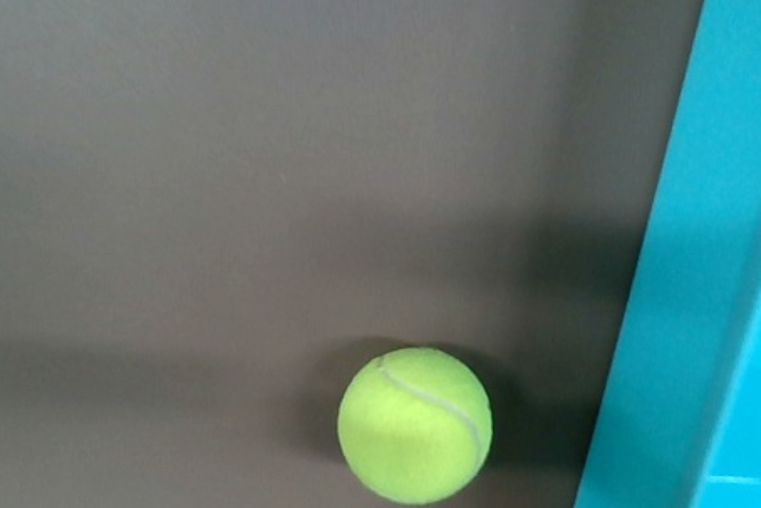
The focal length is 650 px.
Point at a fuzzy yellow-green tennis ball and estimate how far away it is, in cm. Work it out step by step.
Pixel: (416, 418)
Edge pixels: (361, 371), (470, 480)
Span in the image = √((470 - 361)² + (480 - 371)²) = 154 px
Physical span ≈ 6.4 cm
Distance = focal length · physical span / span in the image = 650 · 6.4 / 154 = 27.0 cm
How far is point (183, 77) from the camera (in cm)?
25.9
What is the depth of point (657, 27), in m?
0.266
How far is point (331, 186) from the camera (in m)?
0.278
